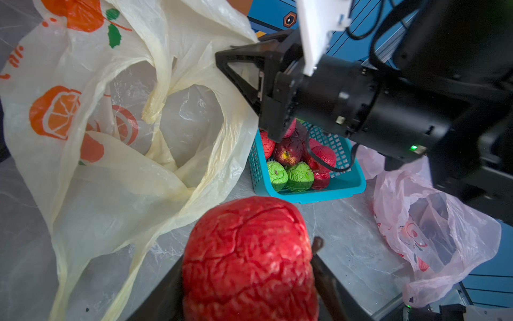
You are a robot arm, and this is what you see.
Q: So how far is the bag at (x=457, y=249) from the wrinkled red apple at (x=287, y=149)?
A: Roughly 502 millimetres.
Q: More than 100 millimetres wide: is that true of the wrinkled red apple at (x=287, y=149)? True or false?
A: False.
